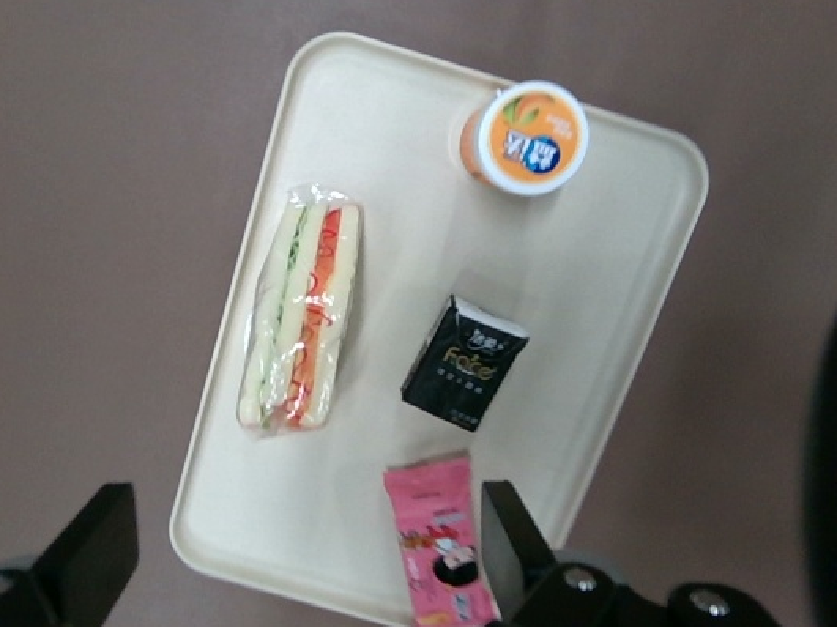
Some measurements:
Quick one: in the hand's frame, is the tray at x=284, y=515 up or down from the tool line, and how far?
Down: 5.6 inches.
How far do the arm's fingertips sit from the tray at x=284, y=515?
About 11.5 inches.
